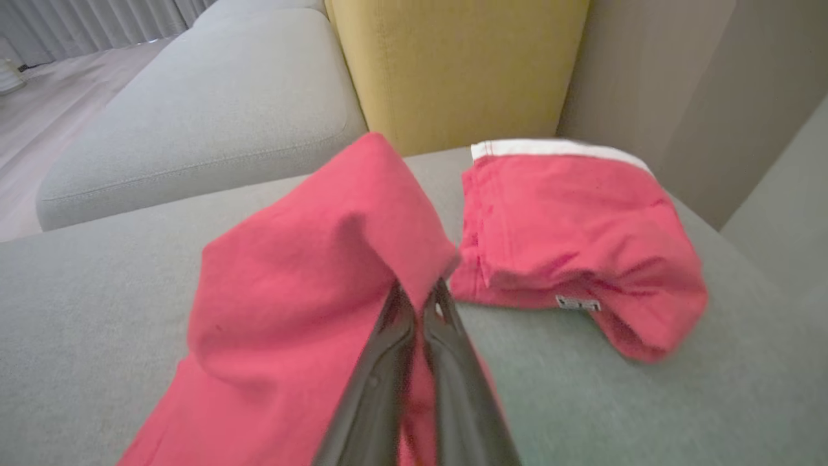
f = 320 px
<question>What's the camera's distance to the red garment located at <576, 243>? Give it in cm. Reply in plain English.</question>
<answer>From where the picture was taken, the red garment located at <576, 243> is about 19.8 cm away.</answer>
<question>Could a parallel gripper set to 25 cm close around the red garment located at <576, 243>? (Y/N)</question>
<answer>Y</answer>
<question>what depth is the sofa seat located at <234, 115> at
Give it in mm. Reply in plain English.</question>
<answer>The sofa seat located at <234, 115> has a depth from the camera of 538 mm.</answer>
